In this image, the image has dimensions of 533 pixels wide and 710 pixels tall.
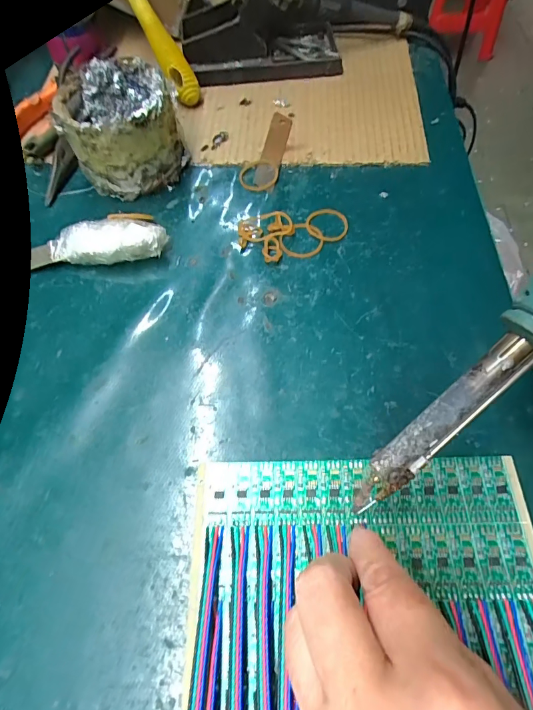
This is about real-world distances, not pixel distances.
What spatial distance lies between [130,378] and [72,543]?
0.09m

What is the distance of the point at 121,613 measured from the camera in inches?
7.53

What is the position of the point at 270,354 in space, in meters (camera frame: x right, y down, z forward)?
(0.003, 0.000, 0.255)

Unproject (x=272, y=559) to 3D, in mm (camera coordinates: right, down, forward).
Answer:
(3, 99, 198)

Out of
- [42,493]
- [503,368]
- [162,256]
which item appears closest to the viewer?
[503,368]

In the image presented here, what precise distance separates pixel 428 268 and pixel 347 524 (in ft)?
0.59

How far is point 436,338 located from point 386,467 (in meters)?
0.11

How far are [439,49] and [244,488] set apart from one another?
472 mm

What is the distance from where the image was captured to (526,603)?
0.602 ft

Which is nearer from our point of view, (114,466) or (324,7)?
(114,466)

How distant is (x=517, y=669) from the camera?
173 mm

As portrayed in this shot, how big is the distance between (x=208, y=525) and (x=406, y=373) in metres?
0.14

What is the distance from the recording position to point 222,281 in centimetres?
28.4

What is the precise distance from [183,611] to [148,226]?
23.3 cm

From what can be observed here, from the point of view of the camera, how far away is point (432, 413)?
17.7 cm

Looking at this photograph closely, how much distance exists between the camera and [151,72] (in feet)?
1.01

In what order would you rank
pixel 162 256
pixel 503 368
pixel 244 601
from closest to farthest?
pixel 503 368, pixel 244 601, pixel 162 256

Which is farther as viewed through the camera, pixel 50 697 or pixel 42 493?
pixel 42 493

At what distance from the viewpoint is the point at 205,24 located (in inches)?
14.92

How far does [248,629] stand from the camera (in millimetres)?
186

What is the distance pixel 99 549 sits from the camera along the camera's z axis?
20.5cm

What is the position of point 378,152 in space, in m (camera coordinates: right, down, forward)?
(0.092, -0.167, 0.336)
